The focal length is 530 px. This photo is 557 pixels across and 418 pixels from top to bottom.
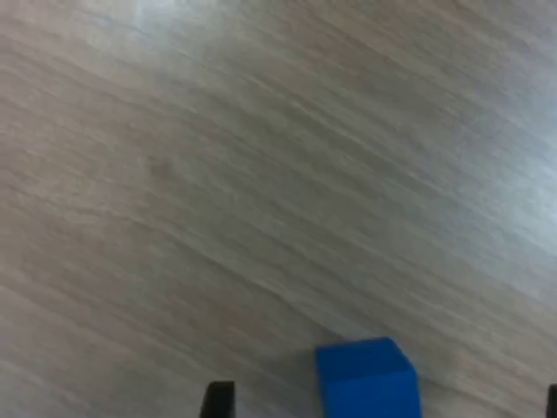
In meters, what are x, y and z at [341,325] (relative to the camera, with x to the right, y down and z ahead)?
(0.021, 0.037, 0.172)

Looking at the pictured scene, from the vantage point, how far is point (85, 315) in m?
0.167

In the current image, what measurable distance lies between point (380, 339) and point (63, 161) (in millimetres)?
114

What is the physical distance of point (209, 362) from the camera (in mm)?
171

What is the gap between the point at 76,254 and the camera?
0.166m

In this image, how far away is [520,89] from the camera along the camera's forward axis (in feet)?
0.555

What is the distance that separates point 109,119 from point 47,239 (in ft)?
0.136

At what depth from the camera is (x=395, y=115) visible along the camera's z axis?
0.549 feet

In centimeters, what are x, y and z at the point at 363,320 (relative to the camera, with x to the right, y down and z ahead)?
(2.8, 3.6, 17.3)

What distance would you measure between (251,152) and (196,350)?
0.065 m

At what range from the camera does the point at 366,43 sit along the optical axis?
0.165m

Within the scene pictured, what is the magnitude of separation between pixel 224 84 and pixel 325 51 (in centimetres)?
3.2

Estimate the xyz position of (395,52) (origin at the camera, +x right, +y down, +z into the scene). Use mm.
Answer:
(37, -49, 166)

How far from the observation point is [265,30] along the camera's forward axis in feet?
0.534

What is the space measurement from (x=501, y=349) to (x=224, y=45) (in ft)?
0.432

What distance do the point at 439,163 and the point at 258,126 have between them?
0.192 feet

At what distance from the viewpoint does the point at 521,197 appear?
0.172m

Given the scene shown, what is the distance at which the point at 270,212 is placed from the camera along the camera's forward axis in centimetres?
16.8
